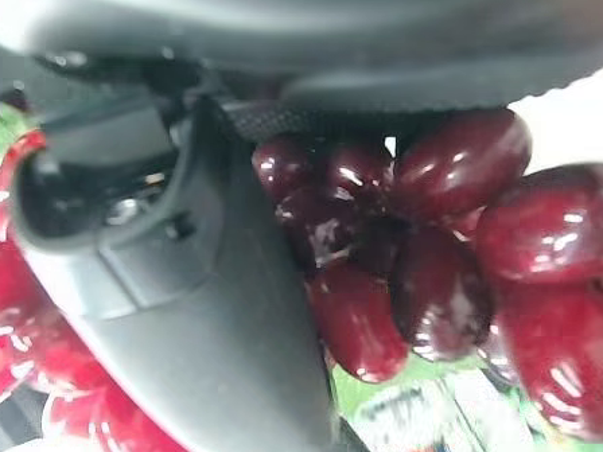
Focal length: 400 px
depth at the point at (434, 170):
8.8 cm
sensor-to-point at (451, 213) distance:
9.2 cm
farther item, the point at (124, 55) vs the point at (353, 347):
the point at (353, 347)
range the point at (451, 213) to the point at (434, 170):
1.1 cm
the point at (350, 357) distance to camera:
9.3 cm
